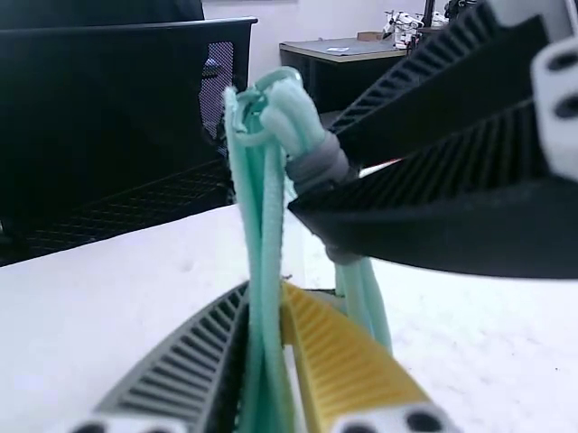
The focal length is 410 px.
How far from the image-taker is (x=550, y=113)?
0.201 ft

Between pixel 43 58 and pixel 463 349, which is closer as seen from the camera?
pixel 463 349

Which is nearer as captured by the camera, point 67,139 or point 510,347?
point 510,347

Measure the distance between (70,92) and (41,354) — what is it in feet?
1.28

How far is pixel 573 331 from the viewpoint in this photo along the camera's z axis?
33.0cm

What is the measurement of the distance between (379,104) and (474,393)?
0.25 meters

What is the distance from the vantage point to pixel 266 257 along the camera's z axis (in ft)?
0.34

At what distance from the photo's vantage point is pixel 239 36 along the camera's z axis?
66.8 centimetres

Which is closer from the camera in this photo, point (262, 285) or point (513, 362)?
point (262, 285)

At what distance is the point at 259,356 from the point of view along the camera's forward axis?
0.338 ft

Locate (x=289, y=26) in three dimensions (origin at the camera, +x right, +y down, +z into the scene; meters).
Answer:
(0.001, -0.980, 2.110)

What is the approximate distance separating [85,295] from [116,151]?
326 millimetres

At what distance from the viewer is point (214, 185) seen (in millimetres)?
779

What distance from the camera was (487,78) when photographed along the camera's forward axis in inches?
3.91

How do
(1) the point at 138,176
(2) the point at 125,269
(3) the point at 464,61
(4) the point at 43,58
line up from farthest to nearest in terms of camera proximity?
(1) the point at 138,176 → (4) the point at 43,58 → (2) the point at 125,269 → (3) the point at 464,61

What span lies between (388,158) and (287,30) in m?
2.20

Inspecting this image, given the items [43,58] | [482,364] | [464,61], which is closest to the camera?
[464,61]

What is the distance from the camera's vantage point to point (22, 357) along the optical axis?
32.0 centimetres

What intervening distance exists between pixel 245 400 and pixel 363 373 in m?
0.03

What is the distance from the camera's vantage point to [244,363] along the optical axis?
10.2 cm

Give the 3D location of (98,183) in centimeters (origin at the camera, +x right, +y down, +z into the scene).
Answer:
(-30.6, -5.3, 65.7)

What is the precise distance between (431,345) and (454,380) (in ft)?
0.11

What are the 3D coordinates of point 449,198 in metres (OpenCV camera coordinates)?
(0.026, -0.003, 0.066)
